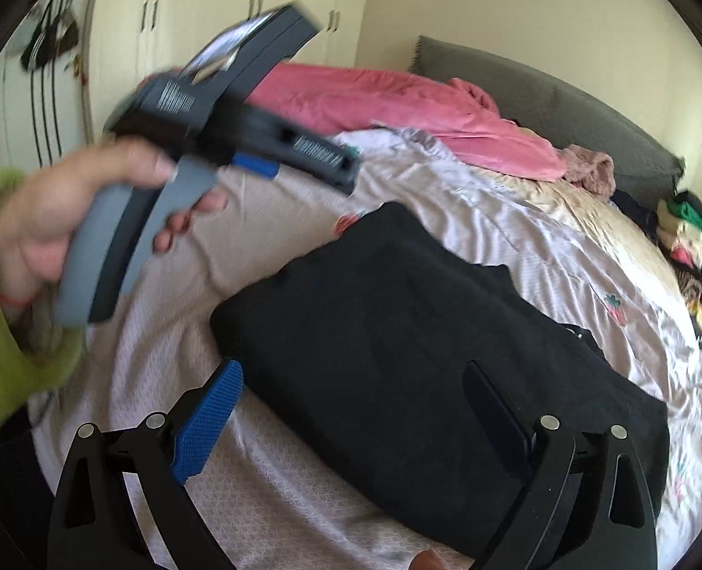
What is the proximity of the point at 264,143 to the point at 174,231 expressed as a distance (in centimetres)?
7.4

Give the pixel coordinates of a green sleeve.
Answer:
(14, 351)

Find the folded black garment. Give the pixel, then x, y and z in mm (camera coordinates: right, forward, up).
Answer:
[401,332], at (34, 189, -32)

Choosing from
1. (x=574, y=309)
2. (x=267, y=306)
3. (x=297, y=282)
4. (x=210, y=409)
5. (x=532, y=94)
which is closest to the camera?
(x=210, y=409)

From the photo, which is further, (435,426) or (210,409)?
(435,426)

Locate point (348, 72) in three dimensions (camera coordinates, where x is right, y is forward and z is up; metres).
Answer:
(-0.013, 0.934, 0.881)

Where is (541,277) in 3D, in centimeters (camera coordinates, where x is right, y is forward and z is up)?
(24.2, 30.2, 1.0)

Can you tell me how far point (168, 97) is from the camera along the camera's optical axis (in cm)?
7.7

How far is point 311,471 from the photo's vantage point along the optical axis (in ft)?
0.427

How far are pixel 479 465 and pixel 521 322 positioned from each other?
0.146m

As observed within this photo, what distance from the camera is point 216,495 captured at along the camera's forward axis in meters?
0.109

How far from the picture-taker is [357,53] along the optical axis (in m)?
2.049

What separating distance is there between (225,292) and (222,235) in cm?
8.9

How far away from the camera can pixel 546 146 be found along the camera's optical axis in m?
0.804

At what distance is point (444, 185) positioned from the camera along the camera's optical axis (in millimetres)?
421

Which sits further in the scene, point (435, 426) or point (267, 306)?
point (267, 306)

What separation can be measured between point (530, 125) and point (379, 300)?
6.316 ft

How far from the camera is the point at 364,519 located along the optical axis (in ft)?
0.368

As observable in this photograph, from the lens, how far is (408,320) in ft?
0.641
